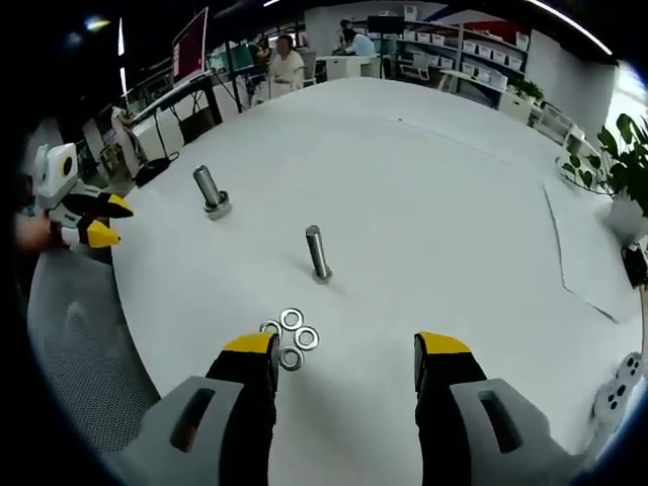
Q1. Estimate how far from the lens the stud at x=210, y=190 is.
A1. 21.5 cm

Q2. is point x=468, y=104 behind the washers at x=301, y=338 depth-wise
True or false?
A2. true

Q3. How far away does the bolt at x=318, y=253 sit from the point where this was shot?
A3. 15.2 cm

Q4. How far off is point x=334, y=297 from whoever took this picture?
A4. 17.2 cm

